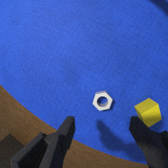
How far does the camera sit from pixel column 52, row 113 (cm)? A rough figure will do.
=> around 21 centimeters
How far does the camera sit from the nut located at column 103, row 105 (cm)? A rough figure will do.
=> around 18 centimeters
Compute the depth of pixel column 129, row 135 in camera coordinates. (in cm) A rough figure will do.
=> around 19 centimeters
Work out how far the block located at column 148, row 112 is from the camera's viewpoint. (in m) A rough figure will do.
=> around 0.14 meters
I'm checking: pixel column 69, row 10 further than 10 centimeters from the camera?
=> yes
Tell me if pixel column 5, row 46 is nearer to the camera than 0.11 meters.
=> no
